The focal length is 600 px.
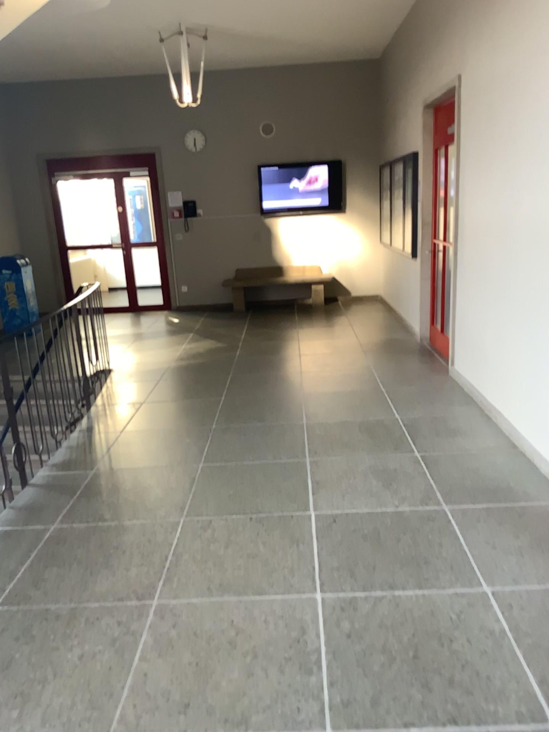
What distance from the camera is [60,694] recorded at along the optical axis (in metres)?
2.09

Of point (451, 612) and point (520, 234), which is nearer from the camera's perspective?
point (451, 612)

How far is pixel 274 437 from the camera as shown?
4.23 metres

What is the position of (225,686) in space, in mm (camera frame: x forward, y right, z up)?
(2078, -171, -1108)

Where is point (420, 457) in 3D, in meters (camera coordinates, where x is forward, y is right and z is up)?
(3.77, 0.90, -0.58)

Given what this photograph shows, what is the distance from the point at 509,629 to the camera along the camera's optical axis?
2.26 metres

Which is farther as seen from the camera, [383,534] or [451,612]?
[383,534]

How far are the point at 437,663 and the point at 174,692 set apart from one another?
92 centimetres

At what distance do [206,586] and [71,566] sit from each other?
2.26ft

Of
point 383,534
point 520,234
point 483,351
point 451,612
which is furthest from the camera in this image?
point 483,351

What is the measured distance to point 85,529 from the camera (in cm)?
316

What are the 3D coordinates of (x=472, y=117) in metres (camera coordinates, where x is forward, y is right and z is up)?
(4.44, 1.44, 1.81)

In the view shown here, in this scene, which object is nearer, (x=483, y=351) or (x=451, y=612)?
(x=451, y=612)

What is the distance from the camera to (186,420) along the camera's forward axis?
15.2ft

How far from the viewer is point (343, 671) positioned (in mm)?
2115

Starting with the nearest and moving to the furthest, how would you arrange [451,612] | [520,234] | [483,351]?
[451,612]
[520,234]
[483,351]

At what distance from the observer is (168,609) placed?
249 centimetres

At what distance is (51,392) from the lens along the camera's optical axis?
483cm

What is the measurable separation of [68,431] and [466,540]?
9.40 ft

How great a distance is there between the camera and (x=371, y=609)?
7.93 feet

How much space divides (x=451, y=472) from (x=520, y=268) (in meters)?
1.32

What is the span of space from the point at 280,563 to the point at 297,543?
0.18m

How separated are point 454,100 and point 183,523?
12.7ft
